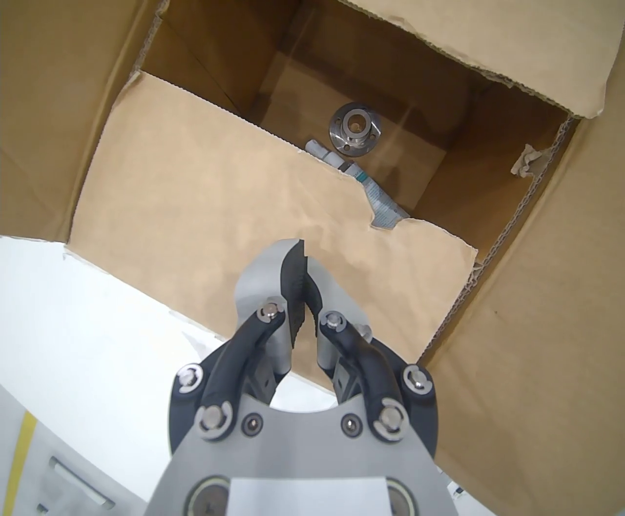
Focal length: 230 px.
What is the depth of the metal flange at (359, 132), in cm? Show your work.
Actual span ≈ 5.8 cm
Opposite edges: (330, 120), (378, 141)
Span in the image = sqrt((378 - 330)^2 + (141 - 120)^2) = 52 px
Distance from the camera = focal length * actual span / span in the image = 230 * 5.8 / 52 = 25.7 cm
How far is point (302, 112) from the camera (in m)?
0.263
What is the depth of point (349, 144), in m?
0.257
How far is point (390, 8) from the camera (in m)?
0.101
